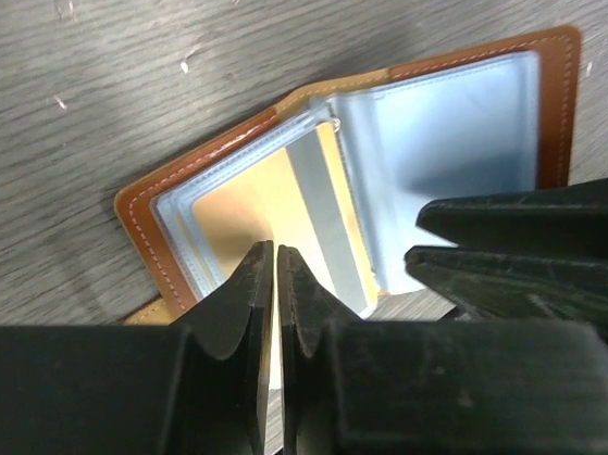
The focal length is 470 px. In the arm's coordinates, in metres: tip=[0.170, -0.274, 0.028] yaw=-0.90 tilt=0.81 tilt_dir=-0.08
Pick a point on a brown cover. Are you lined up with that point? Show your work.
Brown cover: at (555, 42)
Going straight down, the gripper lands at: (243, 235)
Offset right in the image ≈ 0.078 m
Offset up in the image ≈ 0.064 m
Image right, in the arm's axes = (cos(yaw), sin(yaw)) = (cos(-0.90), sin(-0.90)) = (0.622, -0.783)
Image up, in the arm's axes = (-sin(yaw), cos(yaw)) = (0.783, 0.622)
Move = offset right × image right + offset up × image up = 0.078 × (0.622, -0.783) + 0.064 × (0.783, 0.622) = (0.099, -0.021) m
New position = tip + move = (0.170, -0.274) + (0.099, -0.021) = (0.269, -0.295) m
Length of the move = √(0.099² + (-0.021)²) = 0.101 m
Lined up (within 0.02 m)? 0.101 ≥ 0.02, so no
